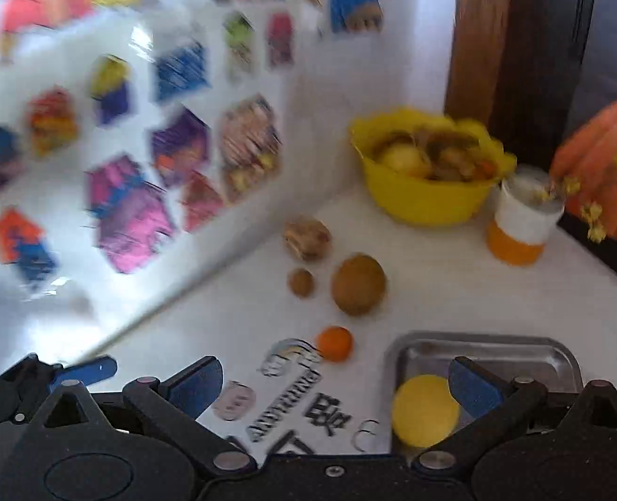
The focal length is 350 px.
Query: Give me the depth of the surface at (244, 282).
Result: 398 mm
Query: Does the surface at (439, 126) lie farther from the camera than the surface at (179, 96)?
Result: Yes
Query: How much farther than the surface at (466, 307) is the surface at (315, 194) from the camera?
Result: 119 mm
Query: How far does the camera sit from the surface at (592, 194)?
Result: 546 mm
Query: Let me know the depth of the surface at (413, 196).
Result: 394 mm
